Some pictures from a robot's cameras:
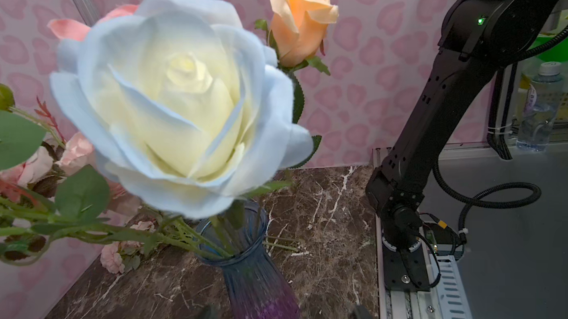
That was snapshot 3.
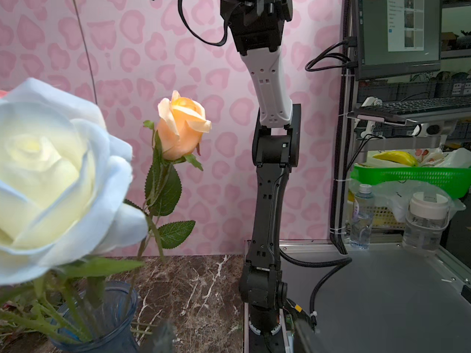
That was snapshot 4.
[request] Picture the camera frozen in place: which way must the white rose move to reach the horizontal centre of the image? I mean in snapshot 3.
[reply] right
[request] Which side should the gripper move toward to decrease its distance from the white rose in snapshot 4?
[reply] left
